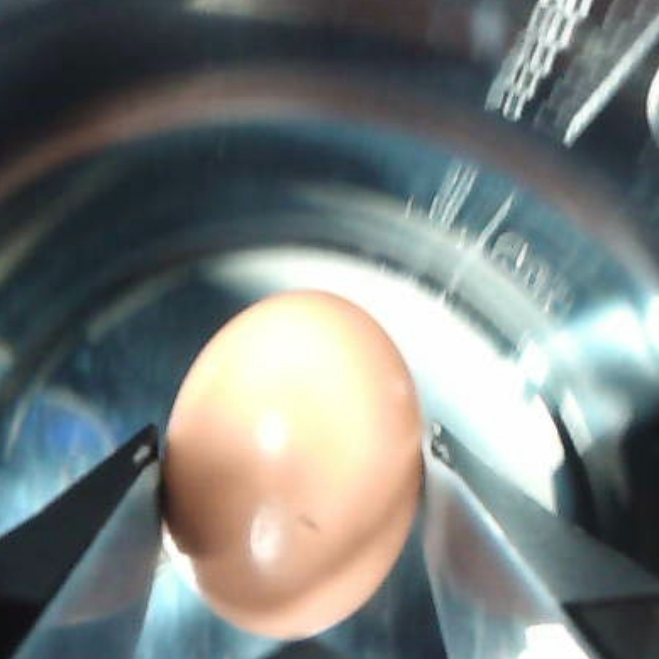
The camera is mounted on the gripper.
The width of the egg is 4 cm.
